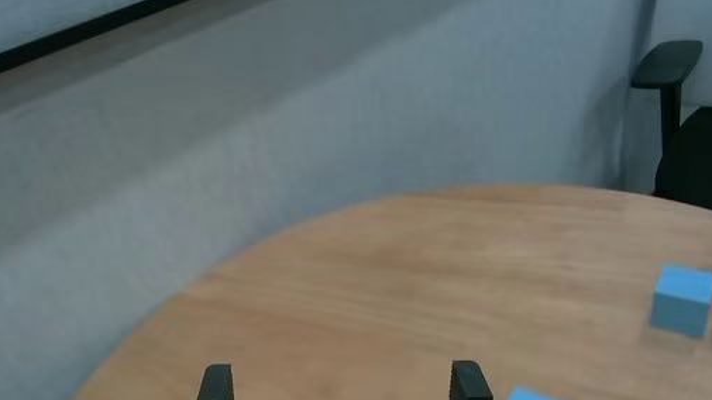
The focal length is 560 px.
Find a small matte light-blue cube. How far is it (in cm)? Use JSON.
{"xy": [684, 293], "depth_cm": 34.1}
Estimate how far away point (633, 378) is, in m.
0.335
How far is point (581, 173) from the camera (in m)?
1.196
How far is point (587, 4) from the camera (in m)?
1.002
